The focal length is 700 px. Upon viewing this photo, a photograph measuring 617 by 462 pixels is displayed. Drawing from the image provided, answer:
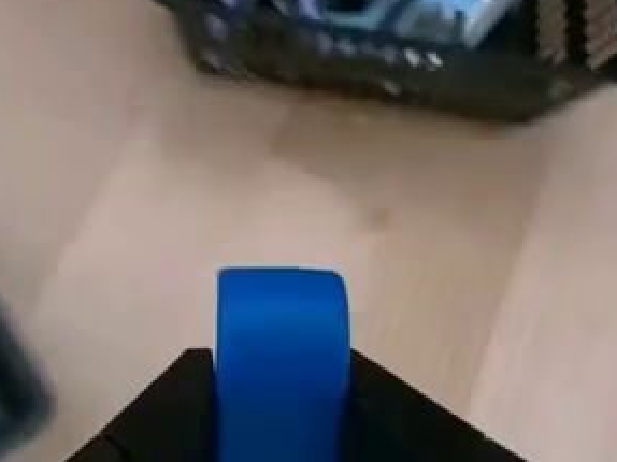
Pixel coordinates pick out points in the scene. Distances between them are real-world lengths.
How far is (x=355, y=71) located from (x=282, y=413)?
17.7cm

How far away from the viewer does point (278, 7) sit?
241mm

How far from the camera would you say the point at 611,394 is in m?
0.25

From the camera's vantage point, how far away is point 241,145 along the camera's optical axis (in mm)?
254

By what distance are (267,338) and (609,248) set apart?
213mm

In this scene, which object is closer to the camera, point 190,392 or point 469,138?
point 190,392

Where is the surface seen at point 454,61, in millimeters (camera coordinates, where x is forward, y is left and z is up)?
(230, -45, 53)

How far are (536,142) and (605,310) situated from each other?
6.7 cm

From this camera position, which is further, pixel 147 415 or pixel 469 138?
pixel 469 138

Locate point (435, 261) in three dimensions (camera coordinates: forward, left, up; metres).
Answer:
(0.252, -0.043, -0.011)

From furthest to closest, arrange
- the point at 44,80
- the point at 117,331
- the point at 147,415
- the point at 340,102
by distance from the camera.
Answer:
the point at 340,102, the point at 44,80, the point at 117,331, the point at 147,415

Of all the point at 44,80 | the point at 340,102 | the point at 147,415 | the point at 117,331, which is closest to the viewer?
the point at 147,415

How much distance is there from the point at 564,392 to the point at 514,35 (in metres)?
0.14

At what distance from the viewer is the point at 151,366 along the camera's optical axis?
0.714 ft

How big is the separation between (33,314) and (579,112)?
0.22m

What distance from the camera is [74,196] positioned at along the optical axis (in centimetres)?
23.3

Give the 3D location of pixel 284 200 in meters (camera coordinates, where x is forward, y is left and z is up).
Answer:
(0.249, 0.009, 0.010)

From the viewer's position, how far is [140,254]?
0.756 feet

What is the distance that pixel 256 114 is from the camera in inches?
10.23

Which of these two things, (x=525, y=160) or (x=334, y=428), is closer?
(x=334, y=428)

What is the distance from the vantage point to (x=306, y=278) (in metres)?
0.09

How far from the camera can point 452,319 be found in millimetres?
245

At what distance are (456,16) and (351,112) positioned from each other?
56 millimetres
